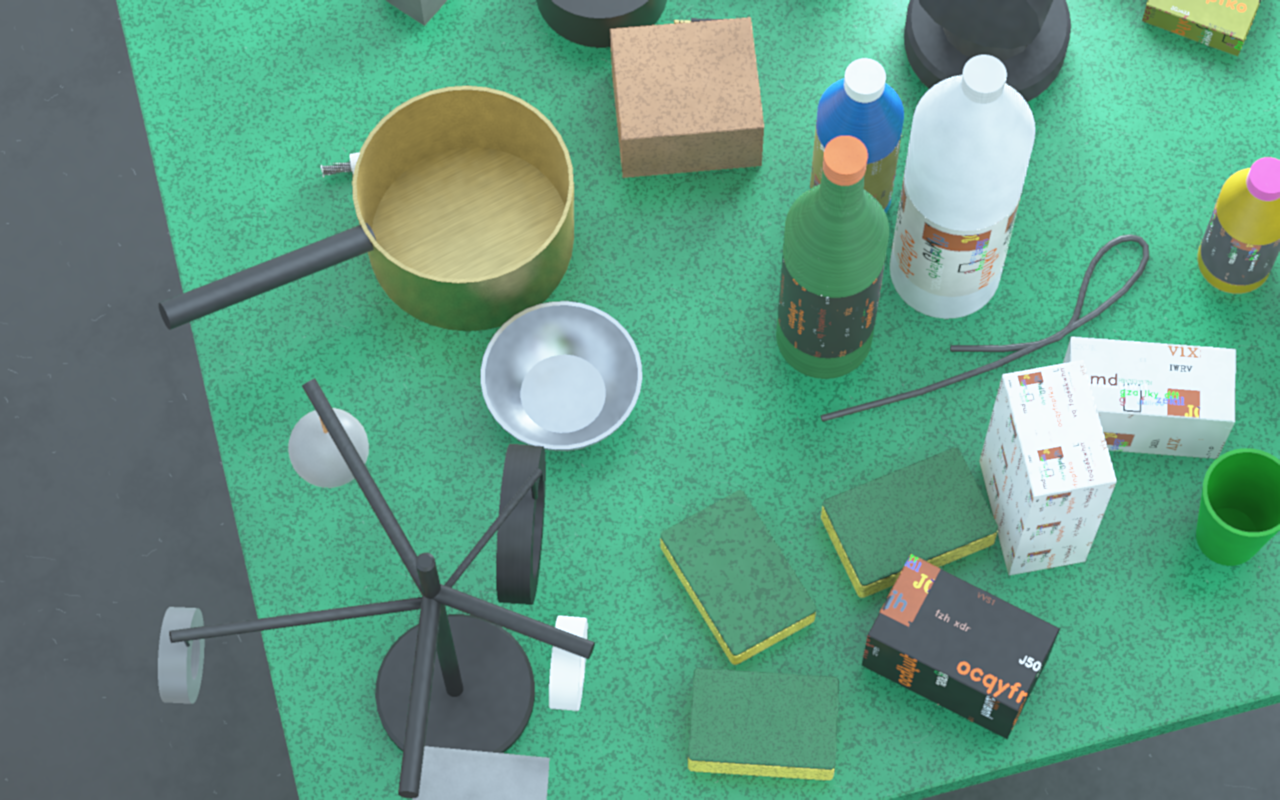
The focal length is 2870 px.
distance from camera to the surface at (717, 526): 2.17 metres
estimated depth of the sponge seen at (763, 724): 2.10 metres
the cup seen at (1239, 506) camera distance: 2.19 metres
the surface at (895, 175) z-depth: 2.31 metres
